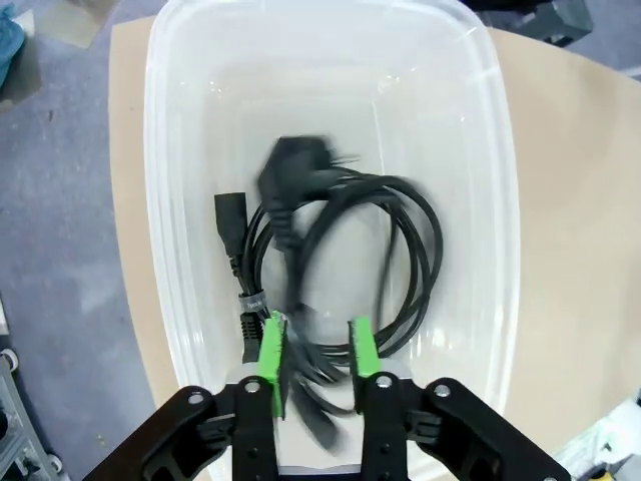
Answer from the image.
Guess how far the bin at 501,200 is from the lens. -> Its depth is about 0.209m.
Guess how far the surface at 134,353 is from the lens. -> Its depth is about 1.098m.
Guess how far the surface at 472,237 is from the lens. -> Its depth is about 0.240m.
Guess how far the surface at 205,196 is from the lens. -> Its depth is about 0.265m.
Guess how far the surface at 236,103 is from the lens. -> Its depth is about 0.261m.
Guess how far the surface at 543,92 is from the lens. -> Its depth is about 0.343m.
